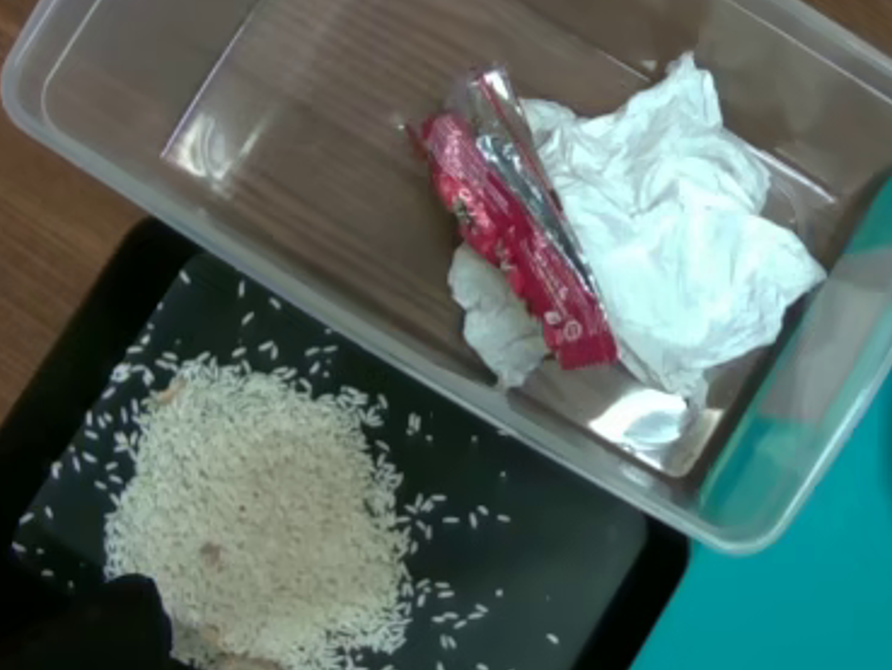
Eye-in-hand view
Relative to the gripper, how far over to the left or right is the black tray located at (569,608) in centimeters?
That's 1 centimetre to the right.
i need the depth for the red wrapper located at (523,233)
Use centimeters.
Depth: 32 centimetres.
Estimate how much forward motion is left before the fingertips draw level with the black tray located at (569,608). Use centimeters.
20 centimetres or so.
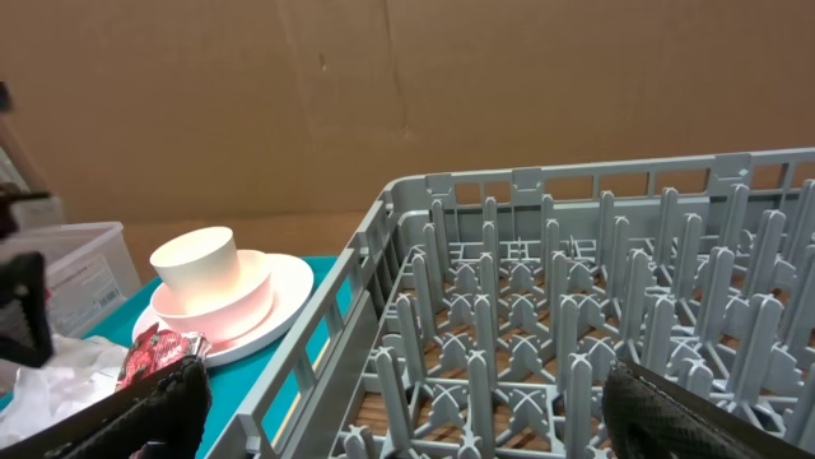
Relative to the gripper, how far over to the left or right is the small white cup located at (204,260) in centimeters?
That's 19 centimetres to the left.
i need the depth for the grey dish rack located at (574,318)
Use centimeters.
Depth: 25 centimetres.
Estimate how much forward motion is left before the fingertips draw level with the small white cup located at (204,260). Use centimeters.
26 centimetres or so.
